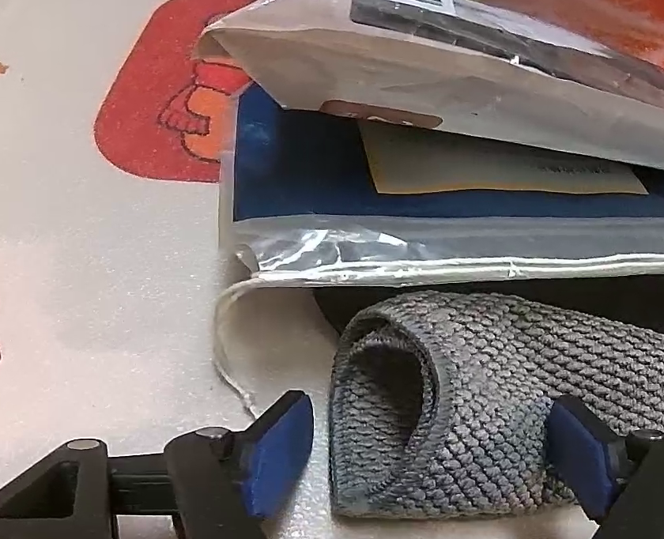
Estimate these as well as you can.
[request] How far is the table seen at 6,178 from me, looking through this camera in inches?
[reply] The distance between the lens and the table seen at 6,178 is 8.5 inches.
[request] How far is the grey knitted cloth seen at 520,415 from me, looking through this camera in inches?
[reply] The distance between the lens and the grey knitted cloth seen at 520,415 is 5.4 inches.
[request] How far is the spot at 322,396 from me, looking through this camera in inches?
[reply] The distance between the lens and the spot at 322,396 is 6.9 inches.
[request] How far is the spot at 238,231 from me, looking through this camera in inches?
[reply] The distance between the lens and the spot at 238,231 is 5.8 inches.
[request] How far is the spot at 182,190 from me, looking through this camera in inches?
[reply] The distance between the lens and the spot at 182,190 is 8.9 inches.
[request] How far is the spot at 453,308 from me, looking through this camera in inches?
[reply] The distance between the lens and the spot at 453,308 is 5.9 inches.
[request] What distance is the spot at 120,142 from the camera at in inches?
[reply] From where the picture was taken, the spot at 120,142 is about 9.4 inches away.
